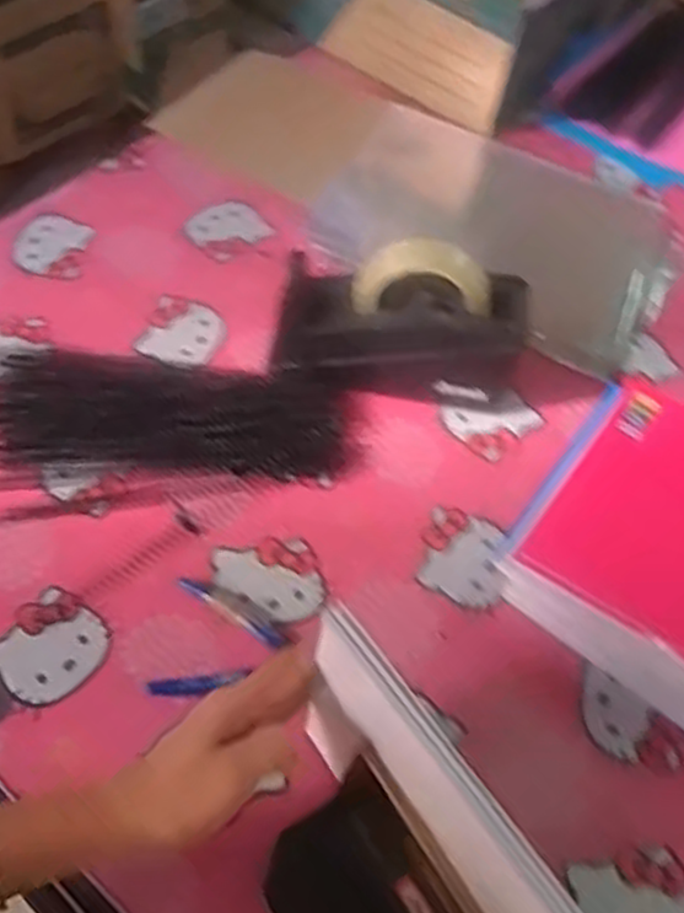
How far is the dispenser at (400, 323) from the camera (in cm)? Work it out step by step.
Edge pixels: (279, 318), (527, 342)
Real span: about 20.5 cm
Span in the image = sqrt((527 - 279)^2 + (342 - 318)^2) = 249 px
Focal length: about 910 px
Distance = focal length * real span / span in the image = 910 * 20.5 / 249 = 74.9 cm
